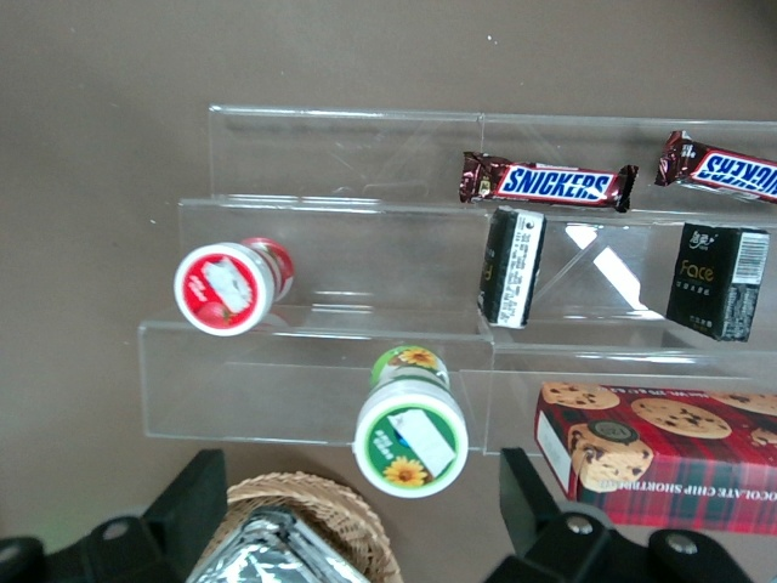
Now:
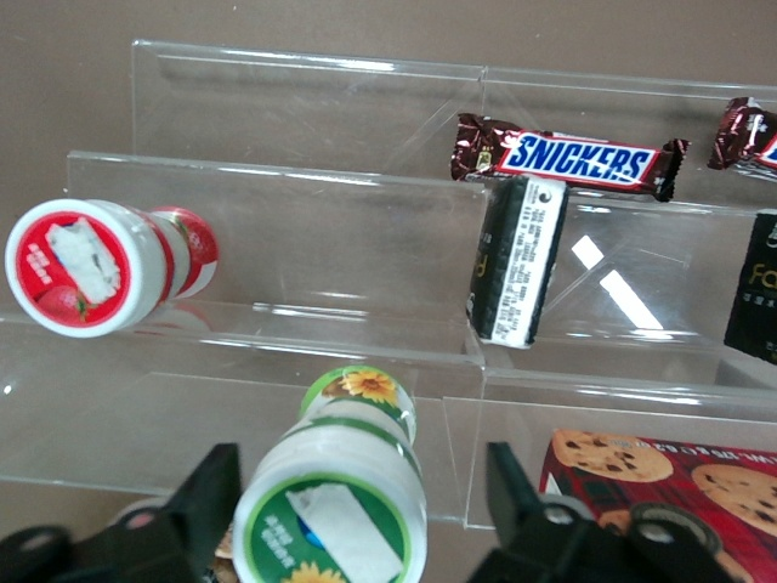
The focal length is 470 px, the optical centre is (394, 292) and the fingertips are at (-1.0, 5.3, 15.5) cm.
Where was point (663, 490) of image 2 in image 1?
[610, 412]
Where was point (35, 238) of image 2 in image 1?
[194, 272]
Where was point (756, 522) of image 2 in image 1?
[664, 426]
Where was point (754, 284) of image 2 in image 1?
[683, 275]
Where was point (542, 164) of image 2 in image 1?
[528, 189]
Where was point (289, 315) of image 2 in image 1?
[346, 312]
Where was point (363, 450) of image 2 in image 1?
[428, 390]
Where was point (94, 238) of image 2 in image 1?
[233, 270]
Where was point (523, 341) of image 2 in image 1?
[519, 324]
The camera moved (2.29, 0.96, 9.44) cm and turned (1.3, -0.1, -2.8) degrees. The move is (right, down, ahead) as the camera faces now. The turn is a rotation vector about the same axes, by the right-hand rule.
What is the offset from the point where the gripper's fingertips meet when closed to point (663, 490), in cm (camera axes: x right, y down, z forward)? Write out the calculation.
In image 1: (610, 412)
Lens distortion: small
With the camera's turn undone = (610, 412) rotated by (-1.3, 0.1, 2.8) degrees = (606, 434)
Disparity in x = 606 - 663 = -57 px
Pixels from centre = 606 - 394 = 212 px
Depth = (focal length × move right - pixels from centre × move ahead) / disparity = (470 × 2.29 - 212 × 9.44) / (-57) = (1076.3 - 2001.28) / (-57) = -924.98 / (-57) = 16.2 cm
Right of the camera ≈ 9.5 cm
Down from the camera ≈ 6.9 cm
Offset = (right, down, depth) - fingertips = (9.5, 6.9, 16.2) - (-1.0, 5.3, 15.5) = (10.5, 1.6, 0.7) cm
If I closed now, would that point be between the fingertips? no
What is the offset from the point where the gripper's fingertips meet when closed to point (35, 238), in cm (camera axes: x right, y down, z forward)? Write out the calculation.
In image 1: (194, 272)
Lens distortion: small
With the camera's turn undone = (194, 272) rotated by (-1.3, 0.1, 2.8) degrees = (196, 273)
Disparity in x = 196 - 35 = 161 px
Pixels from centre = 196 - 394 = -198 px
Depth = (focal length × move right - pixels from centre × move ahead) / disparity = (470 × 2.29 - (-198) × 9.44) / 161 = (1076.3 - (-1869.12)) / 161 = 2945.42 / 161 = 18.3 cm
Right of the camera ≈ -14.2 cm
Down from the camera ≈ -2.1 cm
Offset = (right, down, depth) - fingertips = (-14.2, -2.1, 18.3) - (-1.0, 5.3, 15.5) = (-13.2, -7.4, 2.8) cm
If I closed now, would that point be between the fingertips? no
